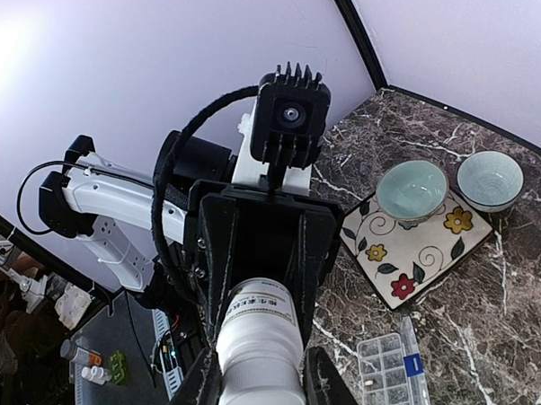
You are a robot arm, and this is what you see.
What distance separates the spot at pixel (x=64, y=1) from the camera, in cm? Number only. 43.3
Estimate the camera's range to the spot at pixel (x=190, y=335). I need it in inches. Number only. 22.4
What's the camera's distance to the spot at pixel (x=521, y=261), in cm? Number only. 34.1
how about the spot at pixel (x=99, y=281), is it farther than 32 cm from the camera Yes.
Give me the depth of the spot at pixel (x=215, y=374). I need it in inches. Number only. 3.2
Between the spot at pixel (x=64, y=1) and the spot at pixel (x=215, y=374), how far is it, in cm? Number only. 70.4
